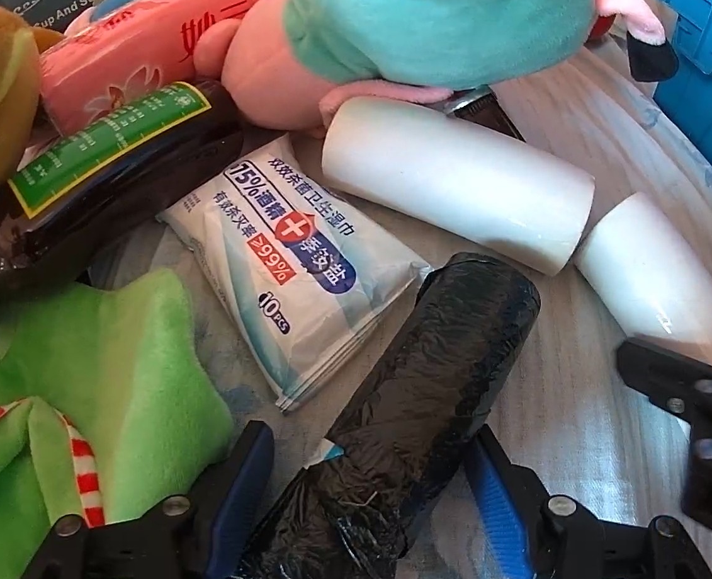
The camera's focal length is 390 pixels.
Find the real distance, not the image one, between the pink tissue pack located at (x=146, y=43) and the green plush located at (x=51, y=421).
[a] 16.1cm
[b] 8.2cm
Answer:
a
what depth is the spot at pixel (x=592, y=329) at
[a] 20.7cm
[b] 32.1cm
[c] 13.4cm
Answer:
c
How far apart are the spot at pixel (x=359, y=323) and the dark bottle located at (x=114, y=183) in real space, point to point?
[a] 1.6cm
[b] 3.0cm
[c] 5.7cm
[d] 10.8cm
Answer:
d
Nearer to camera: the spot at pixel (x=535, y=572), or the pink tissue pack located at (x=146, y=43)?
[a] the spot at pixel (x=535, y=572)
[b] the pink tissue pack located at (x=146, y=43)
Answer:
a
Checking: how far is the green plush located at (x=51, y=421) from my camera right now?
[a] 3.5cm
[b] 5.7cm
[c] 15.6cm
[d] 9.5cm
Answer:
d
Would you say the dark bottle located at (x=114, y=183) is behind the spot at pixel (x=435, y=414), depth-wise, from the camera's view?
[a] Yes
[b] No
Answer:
a
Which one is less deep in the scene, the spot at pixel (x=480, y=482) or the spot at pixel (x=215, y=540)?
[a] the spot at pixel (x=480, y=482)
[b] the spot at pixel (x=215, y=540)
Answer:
b
